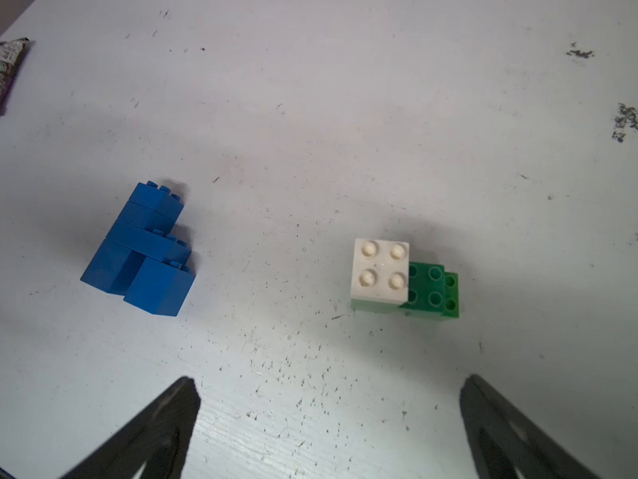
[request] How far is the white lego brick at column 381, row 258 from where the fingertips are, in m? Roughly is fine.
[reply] That's about 0.08 metres.
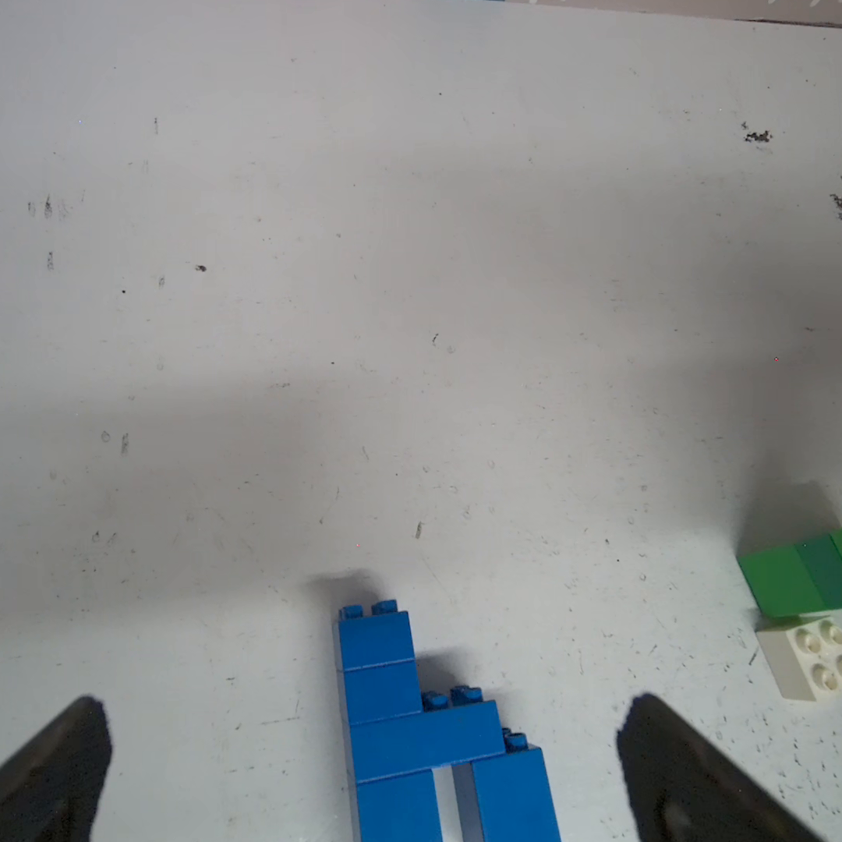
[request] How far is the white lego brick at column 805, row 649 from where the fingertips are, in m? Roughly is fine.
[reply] That's about 0.28 metres.
